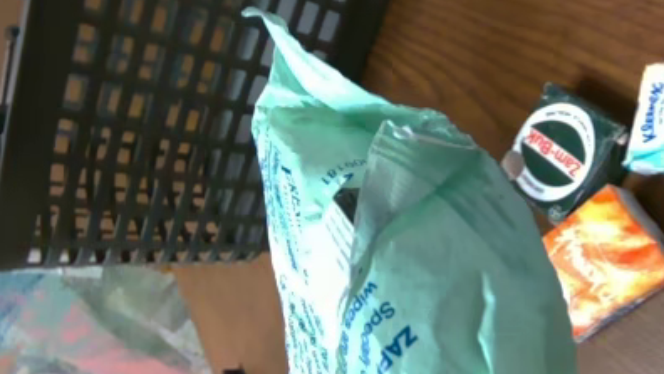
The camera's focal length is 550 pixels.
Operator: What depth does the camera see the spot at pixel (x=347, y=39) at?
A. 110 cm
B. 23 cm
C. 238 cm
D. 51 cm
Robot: D
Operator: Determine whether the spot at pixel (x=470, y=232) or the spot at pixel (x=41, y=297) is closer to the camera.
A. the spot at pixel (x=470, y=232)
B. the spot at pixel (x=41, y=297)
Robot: A
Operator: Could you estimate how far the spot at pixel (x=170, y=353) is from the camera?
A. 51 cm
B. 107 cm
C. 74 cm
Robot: B
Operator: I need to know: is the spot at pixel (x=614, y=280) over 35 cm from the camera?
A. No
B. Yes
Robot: A
